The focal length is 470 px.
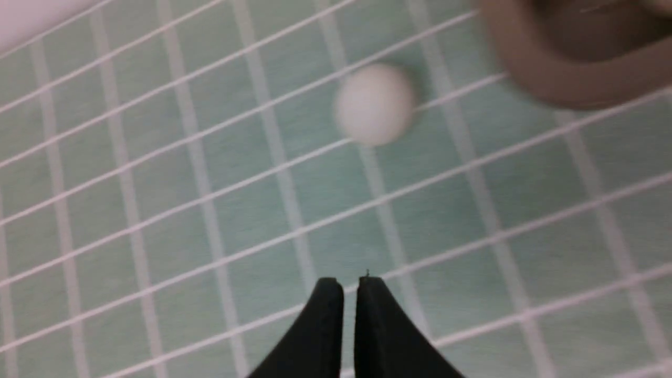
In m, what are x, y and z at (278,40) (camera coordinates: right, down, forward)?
(-0.036, -0.092, 0.282)

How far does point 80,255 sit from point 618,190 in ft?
0.982

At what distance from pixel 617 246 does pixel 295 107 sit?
6.93 inches

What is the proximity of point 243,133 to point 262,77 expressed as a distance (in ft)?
0.116

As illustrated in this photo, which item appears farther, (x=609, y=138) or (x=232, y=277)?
(x=232, y=277)

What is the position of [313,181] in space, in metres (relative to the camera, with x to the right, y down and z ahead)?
(-0.014, -0.007, 0.260)

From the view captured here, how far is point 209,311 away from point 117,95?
0.505 ft

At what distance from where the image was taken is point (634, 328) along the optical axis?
0.208 meters

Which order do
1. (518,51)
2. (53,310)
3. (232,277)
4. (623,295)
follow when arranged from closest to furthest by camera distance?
(518,51)
(623,295)
(232,277)
(53,310)

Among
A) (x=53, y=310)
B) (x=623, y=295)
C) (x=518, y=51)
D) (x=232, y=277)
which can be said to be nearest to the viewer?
(x=518, y=51)

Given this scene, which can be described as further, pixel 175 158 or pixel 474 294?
pixel 175 158

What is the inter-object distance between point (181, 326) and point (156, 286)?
28 mm

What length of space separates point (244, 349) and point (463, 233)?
0.428ft

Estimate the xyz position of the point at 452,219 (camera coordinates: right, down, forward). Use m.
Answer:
(0.057, 0.012, 0.236)

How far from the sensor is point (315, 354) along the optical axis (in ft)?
0.267

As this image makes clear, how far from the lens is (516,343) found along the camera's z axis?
0.720ft

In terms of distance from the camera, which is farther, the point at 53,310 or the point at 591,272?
the point at 53,310

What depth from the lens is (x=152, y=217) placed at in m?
0.285

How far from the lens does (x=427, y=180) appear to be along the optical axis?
0.243m

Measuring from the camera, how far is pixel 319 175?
0.853 feet

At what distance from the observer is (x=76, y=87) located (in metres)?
0.319

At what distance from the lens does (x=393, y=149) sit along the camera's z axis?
0.823ft

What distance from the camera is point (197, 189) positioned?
0.280 m
